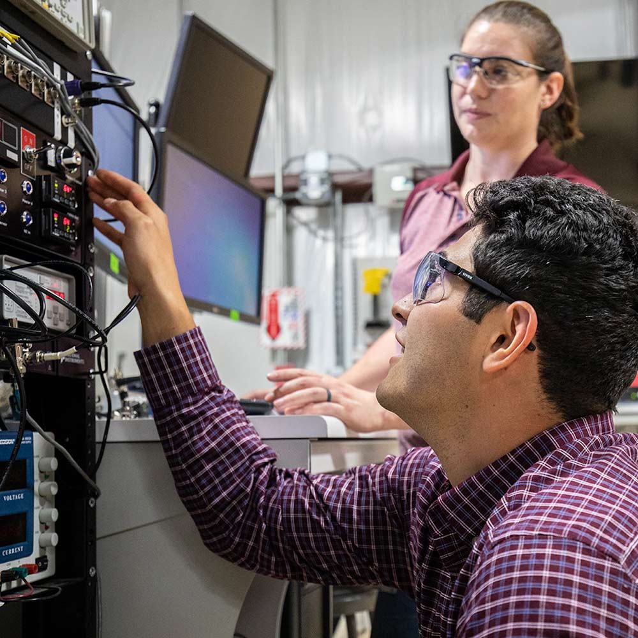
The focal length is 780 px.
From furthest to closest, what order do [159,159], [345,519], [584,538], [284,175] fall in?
1. [284,175]
2. [159,159]
3. [345,519]
4. [584,538]

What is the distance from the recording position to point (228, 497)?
1104 mm

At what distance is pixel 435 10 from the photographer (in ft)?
11.3

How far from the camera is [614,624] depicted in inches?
23.2

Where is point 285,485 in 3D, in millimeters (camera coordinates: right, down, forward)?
(-48, 237, 1106)

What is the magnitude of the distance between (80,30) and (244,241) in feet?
3.45

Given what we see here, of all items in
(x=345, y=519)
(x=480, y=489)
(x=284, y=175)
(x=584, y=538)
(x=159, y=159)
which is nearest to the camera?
(x=584, y=538)

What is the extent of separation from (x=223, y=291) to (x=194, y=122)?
1.63 ft

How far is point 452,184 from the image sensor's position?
183 centimetres

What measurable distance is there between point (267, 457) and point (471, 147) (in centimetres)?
100

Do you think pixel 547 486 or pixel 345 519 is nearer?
pixel 547 486

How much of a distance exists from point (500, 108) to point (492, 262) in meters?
0.91

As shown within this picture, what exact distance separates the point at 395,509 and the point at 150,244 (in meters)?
0.52

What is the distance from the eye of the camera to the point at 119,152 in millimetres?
1574

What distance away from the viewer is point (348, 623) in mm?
2301

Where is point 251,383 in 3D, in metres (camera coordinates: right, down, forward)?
(-0.29, 0.28, 3.37)

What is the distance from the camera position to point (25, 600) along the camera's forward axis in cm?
95

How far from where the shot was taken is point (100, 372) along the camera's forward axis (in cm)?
110

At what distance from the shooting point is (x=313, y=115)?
3.50 metres

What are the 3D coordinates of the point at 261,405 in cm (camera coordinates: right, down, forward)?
(-10, 14, 130)

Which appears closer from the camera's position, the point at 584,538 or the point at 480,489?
the point at 584,538

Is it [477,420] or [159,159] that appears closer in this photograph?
[477,420]

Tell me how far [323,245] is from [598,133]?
1.23 metres
